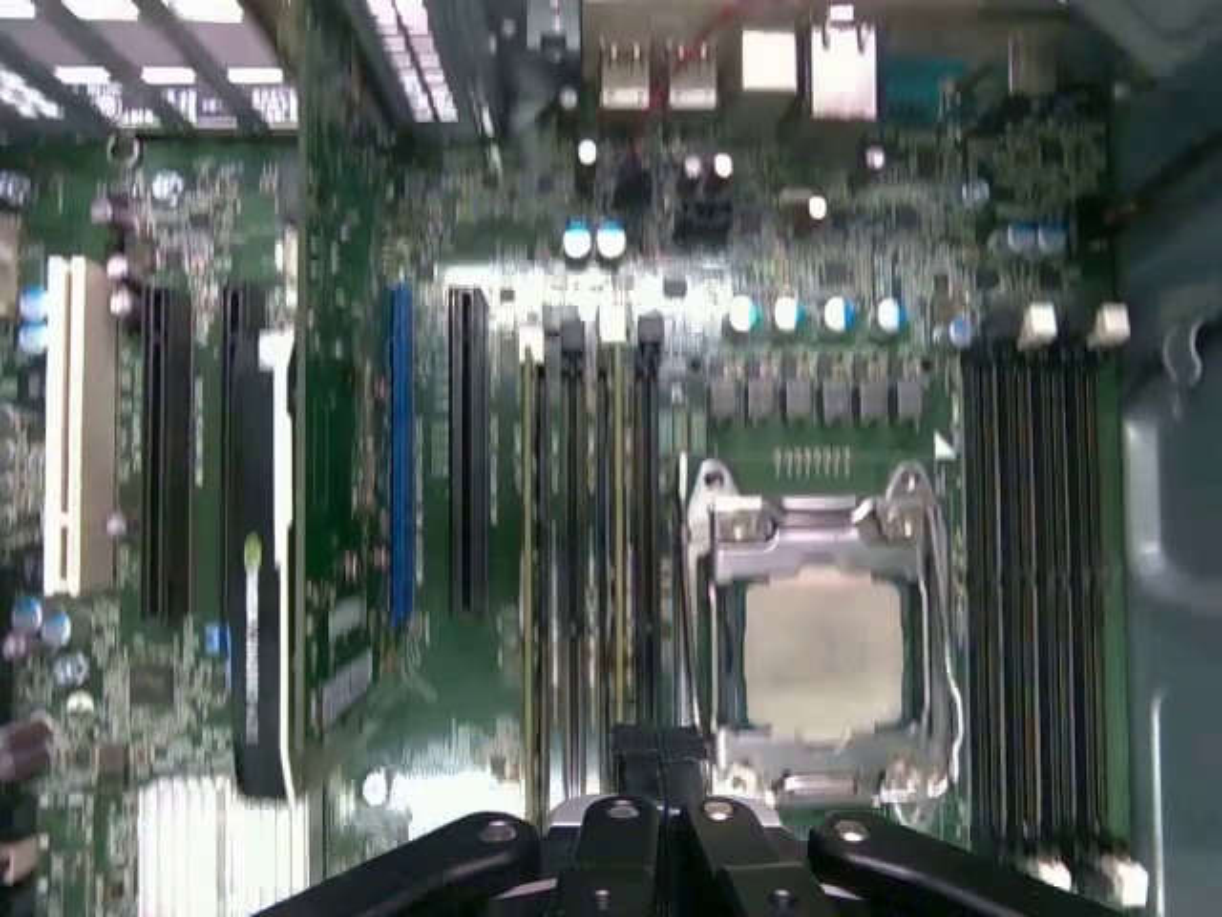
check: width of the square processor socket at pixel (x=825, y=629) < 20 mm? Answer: no
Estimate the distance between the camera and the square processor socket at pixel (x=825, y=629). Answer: Approximately 204 mm.
